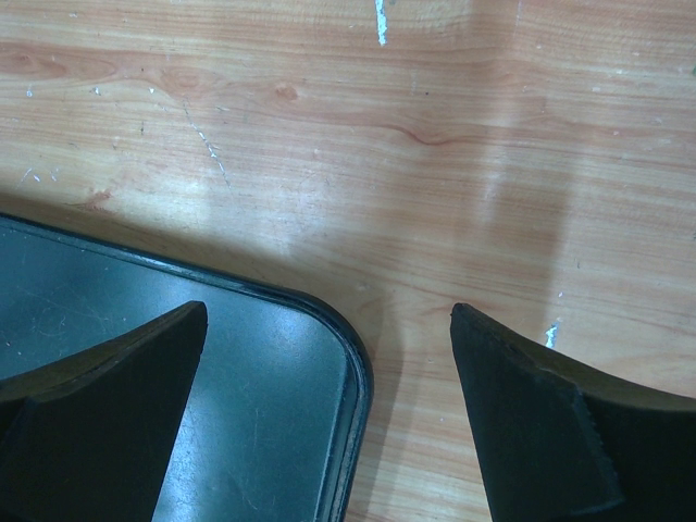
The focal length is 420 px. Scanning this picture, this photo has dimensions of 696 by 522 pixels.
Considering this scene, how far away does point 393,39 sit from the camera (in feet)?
0.513

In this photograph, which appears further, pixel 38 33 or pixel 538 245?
pixel 38 33

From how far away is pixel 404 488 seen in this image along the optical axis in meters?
0.196

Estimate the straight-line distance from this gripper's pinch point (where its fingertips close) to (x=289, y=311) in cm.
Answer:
4.5

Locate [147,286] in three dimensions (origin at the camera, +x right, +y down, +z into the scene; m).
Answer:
(-0.097, 0.014, 0.207)

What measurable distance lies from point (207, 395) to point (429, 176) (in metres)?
0.151

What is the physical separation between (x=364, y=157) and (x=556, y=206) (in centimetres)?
7.4

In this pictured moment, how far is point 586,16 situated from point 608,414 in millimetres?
136

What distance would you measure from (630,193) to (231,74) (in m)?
0.159

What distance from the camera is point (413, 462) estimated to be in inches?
7.57

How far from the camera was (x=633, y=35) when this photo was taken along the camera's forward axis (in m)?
0.138

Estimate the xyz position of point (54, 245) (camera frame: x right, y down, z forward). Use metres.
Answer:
(-0.150, -0.007, 0.216)

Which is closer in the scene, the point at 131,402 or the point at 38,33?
the point at 131,402

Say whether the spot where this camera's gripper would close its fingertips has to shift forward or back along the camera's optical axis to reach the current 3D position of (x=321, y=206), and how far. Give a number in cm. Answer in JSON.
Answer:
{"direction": "forward", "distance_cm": 2.8}

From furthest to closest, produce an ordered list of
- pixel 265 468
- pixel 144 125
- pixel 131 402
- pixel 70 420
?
pixel 265 468
pixel 144 125
pixel 131 402
pixel 70 420

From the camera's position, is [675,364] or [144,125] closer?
[675,364]

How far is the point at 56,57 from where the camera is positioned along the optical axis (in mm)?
193

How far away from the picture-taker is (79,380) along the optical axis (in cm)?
8.1

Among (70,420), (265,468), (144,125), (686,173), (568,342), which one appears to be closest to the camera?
(70,420)

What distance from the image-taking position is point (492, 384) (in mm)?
109

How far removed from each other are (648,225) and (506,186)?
5.1 centimetres

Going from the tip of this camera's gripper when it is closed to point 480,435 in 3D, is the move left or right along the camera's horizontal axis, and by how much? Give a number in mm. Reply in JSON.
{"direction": "right", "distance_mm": 45}

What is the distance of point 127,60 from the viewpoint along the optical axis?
0.607 feet

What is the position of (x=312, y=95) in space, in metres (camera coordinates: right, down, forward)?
(-0.013, -0.065, 0.168)

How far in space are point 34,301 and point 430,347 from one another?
0.695 ft

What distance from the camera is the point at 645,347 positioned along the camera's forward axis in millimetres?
157

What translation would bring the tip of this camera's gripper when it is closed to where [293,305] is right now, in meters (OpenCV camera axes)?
(-0.013, -0.002, 0.014)
